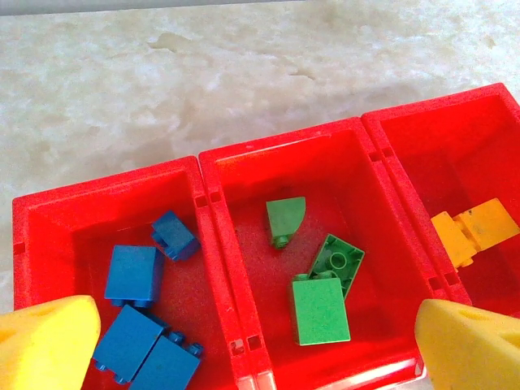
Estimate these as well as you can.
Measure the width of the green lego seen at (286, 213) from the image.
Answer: Roughly 1.0 inches.
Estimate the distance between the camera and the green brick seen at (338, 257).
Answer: It's about 10.0 inches away.
